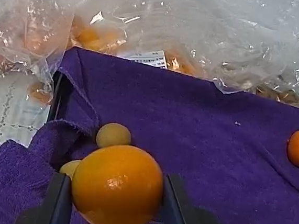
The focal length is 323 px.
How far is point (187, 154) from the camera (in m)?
0.291
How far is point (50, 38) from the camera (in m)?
0.321
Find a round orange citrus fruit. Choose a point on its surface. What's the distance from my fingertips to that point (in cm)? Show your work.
Where the fingertips would meet: pixel (115, 184), depth ~ 13.1 cm
Round orange citrus fruit: pixel (117, 188), depth ~ 11.0 cm
Ahead = object depth - fingertip depth = 11.0 - 13.1 = -2.1 cm
Right of the fingertips ~ 0.1 cm
Down from the fingertips ~ -0.4 cm
Straight-line distance = sqrt(ahead**2 + right**2 + down**2) = sqrt((-2.1)**2 + 0.1**2 + (-0.4)**2) = 2.1 cm
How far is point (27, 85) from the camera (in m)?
0.312
